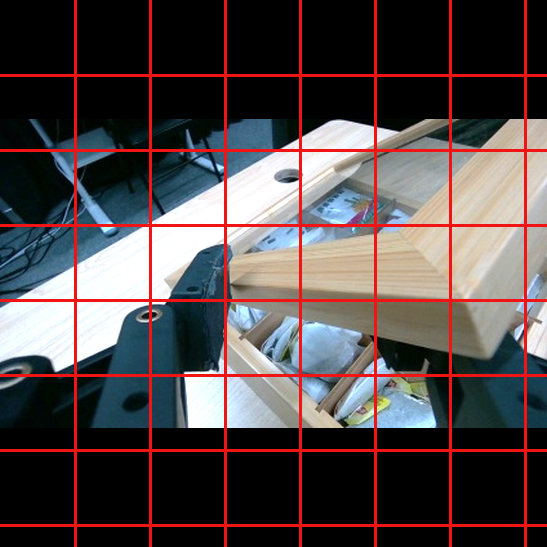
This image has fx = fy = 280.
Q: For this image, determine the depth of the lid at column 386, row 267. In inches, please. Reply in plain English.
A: 2.9 in or so.
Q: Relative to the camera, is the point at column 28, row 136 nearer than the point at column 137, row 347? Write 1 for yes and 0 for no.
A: 0
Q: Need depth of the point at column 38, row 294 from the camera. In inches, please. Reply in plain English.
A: I'd estimate 13.9 in.
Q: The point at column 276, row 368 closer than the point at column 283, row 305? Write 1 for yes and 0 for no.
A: 0
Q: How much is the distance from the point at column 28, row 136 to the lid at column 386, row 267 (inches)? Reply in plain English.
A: 82.2 in
